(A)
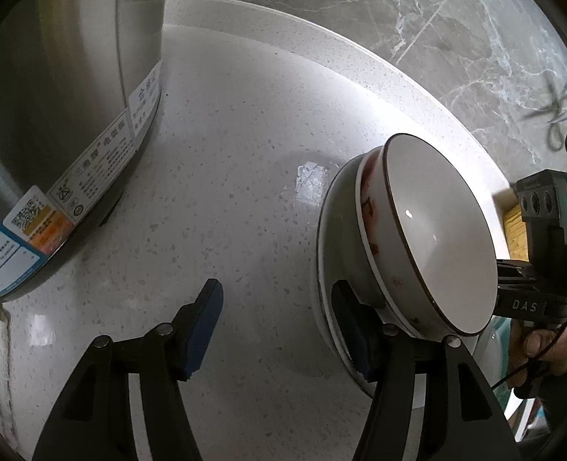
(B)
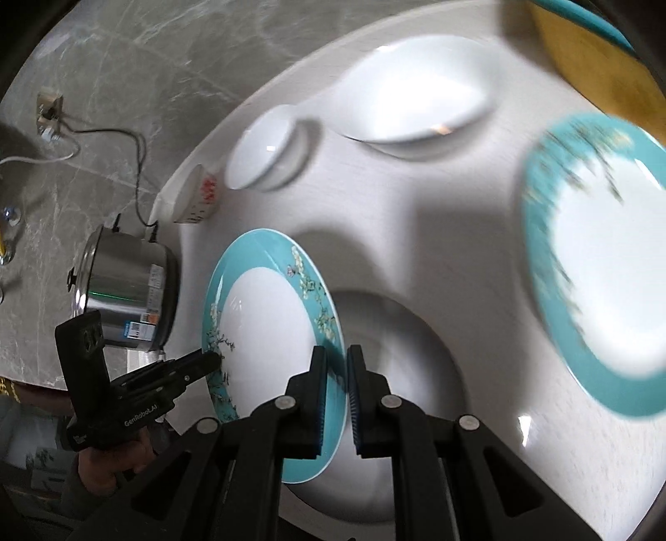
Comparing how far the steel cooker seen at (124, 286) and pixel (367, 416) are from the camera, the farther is the steel cooker seen at (124, 286).
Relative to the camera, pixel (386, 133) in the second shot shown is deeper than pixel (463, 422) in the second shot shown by 14.8 cm.
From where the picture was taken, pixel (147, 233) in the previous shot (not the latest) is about 10.5 cm away.
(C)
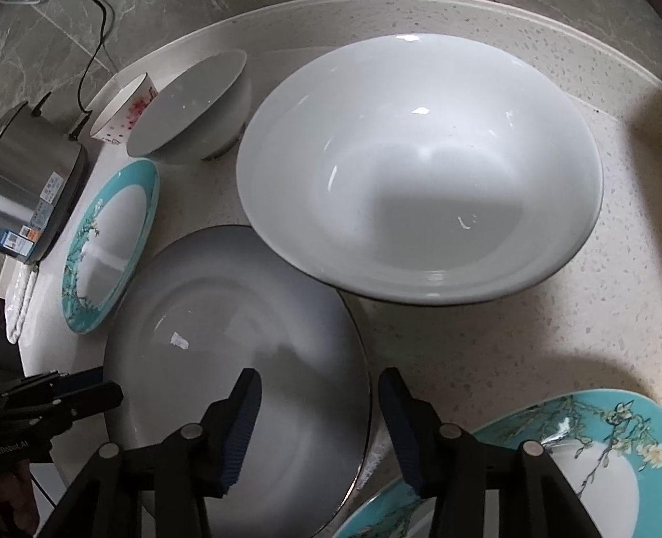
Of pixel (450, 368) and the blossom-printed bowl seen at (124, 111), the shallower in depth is pixel (450, 368).
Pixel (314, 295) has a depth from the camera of 14.6 cm.
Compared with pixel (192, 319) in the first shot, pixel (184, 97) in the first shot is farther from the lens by 6.5 cm.
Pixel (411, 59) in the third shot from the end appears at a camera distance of 21.2 cm.
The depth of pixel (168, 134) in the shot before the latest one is 40.5 cm.
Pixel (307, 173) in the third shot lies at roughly 15.3 cm from the camera.
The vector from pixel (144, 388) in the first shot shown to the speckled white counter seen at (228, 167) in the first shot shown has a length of 12.4 cm.
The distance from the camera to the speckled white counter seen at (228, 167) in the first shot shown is 13.6 cm.
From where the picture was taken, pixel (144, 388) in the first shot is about 4.4 cm away.
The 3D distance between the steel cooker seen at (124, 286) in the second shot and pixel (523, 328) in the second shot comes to 57.4 cm.
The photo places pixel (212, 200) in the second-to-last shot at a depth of 39.9 cm.
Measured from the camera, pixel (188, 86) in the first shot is 14.6 cm away.
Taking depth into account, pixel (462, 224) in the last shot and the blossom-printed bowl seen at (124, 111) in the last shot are 38.4 cm apart.
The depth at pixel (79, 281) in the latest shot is 24.2 cm.
